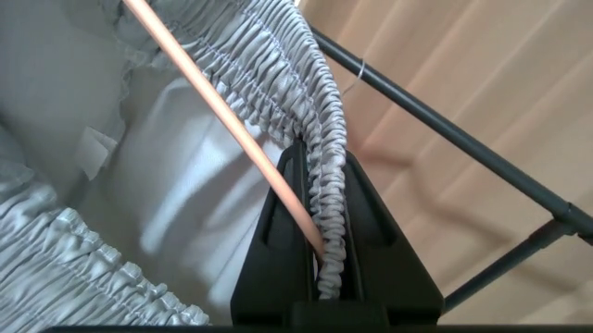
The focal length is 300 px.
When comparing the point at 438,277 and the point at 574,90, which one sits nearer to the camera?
the point at 574,90

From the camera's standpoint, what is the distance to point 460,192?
0.640 m

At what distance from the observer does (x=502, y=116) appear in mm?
561

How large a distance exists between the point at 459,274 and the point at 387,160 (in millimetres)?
344

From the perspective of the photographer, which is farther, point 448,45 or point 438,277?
point 438,277

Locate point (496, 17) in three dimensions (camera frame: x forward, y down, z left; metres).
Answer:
(0.503, -0.250, -0.340)

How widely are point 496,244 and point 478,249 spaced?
3.7 centimetres

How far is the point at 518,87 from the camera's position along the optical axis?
21.13 inches

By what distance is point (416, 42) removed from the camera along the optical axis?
0.555m

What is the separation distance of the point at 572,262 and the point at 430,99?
1.547 ft

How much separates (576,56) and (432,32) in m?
0.227

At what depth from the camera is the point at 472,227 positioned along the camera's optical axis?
0.668 m

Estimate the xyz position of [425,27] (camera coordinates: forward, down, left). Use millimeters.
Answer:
(540, -250, -237)

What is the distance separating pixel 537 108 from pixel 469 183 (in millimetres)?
181

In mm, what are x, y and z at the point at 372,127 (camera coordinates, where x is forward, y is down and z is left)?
(646, -83, -167)

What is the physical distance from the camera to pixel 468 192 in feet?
2.081

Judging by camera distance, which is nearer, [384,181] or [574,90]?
[574,90]

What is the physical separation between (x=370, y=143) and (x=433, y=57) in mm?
207

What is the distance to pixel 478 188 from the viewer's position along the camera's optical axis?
0.622 metres

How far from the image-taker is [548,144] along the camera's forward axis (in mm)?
552

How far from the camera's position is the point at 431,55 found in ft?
1.813
